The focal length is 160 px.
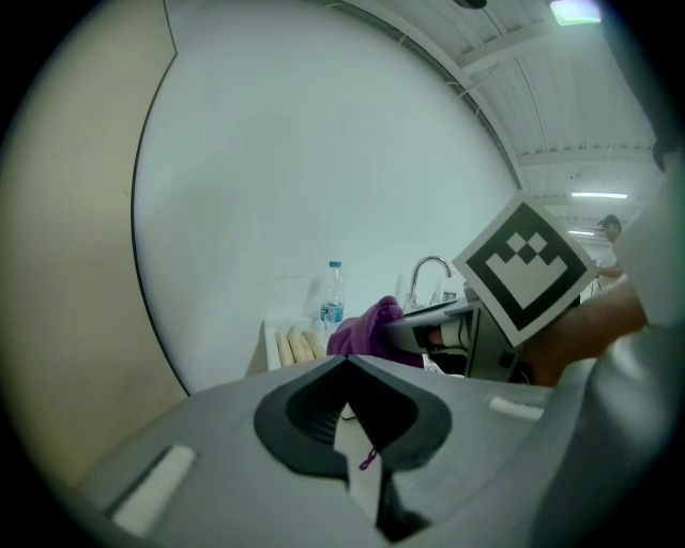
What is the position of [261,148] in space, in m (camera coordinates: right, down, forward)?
(-0.232, -0.357, 0.361)

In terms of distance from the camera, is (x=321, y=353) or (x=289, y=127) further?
(x=289, y=127)

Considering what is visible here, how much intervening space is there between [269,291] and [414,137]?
36.23 inches

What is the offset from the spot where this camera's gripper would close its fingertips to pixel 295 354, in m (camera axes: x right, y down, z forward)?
(-0.104, 0.111, 0.190)

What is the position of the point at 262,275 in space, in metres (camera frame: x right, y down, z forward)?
(-0.219, 0.005, 0.412)

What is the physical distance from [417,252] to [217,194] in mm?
744

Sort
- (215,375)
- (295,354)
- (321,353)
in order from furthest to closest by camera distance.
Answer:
(215,375), (321,353), (295,354)

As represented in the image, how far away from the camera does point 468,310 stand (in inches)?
3.71

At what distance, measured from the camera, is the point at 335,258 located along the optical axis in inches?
19.77

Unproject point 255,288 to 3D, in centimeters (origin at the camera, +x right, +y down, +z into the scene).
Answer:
(-23.9, 4.0, 40.6)

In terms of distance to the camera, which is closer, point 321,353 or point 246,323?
point 321,353

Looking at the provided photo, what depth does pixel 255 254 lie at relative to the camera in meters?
0.40

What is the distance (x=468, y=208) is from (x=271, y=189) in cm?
116.3

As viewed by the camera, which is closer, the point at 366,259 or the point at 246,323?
the point at 246,323

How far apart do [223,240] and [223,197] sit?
114 mm

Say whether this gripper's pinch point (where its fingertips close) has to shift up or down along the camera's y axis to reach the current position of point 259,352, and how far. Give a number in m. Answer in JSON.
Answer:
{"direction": "down", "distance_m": 0.182}

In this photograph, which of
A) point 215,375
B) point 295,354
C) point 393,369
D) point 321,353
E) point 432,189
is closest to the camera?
point 393,369

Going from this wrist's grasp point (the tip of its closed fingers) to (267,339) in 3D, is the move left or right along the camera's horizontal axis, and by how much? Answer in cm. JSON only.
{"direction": "left", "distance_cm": 19.5}

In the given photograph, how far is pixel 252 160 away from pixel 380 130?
20.25 inches

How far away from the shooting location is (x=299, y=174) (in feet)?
1.38

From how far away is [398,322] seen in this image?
156 mm

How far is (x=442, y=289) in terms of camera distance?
76.6 centimetres

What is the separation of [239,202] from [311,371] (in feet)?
1.48

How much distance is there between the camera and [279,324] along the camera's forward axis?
0.42 metres

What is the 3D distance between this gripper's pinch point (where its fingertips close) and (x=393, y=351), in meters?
0.08

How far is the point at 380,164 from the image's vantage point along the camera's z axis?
537 millimetres

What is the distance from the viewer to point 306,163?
1.390ft
